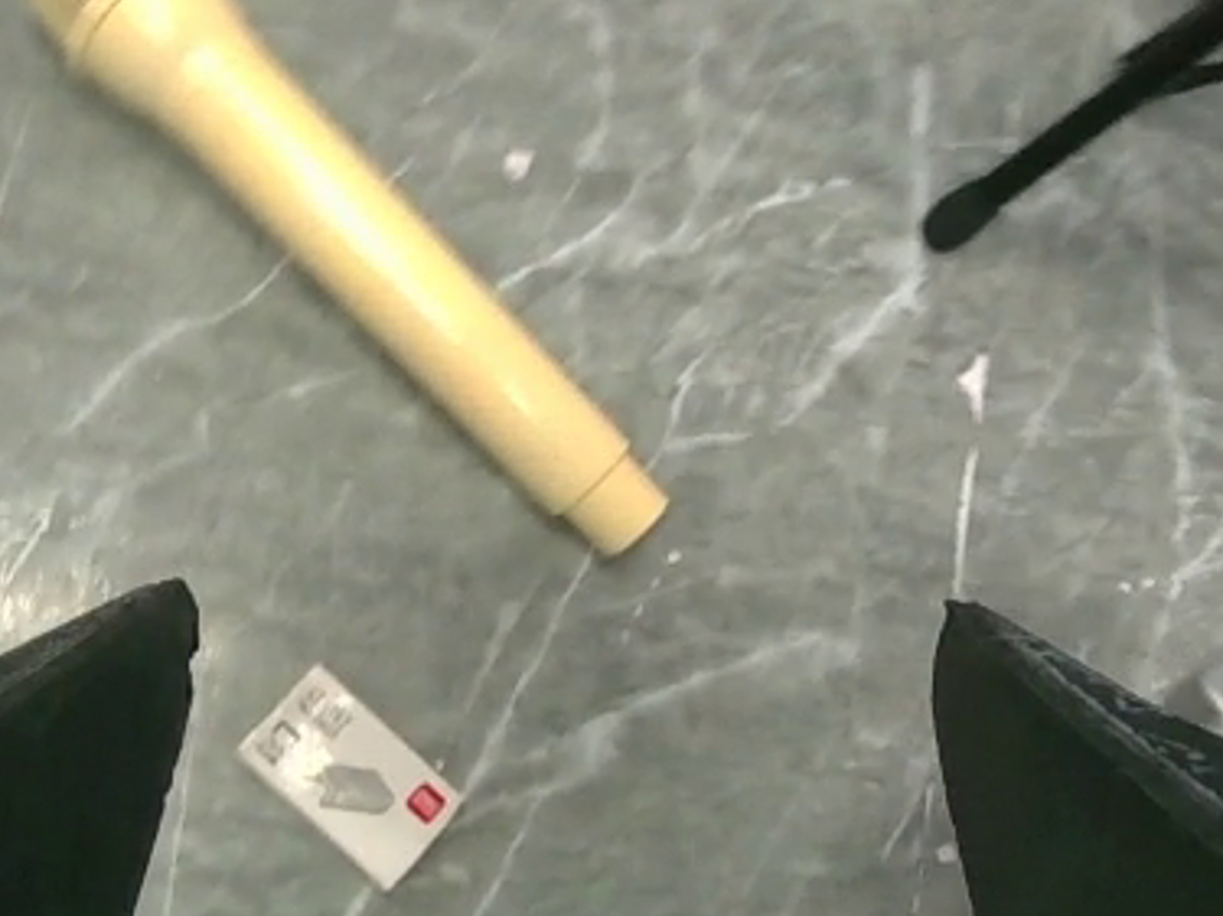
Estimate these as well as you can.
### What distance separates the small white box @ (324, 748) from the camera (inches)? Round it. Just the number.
13

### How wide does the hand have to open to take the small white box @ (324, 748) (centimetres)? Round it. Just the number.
3

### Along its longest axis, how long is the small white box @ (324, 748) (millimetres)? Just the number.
53

